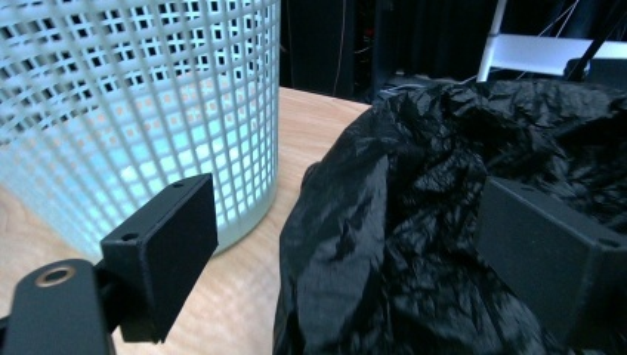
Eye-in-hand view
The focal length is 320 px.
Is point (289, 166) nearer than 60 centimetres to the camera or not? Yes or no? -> Yes
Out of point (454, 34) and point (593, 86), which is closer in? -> Point (593, 86)
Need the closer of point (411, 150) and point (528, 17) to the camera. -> Point (411, 150)
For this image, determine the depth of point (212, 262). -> 24.5 centimetres
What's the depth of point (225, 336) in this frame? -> 19.9 centimetres
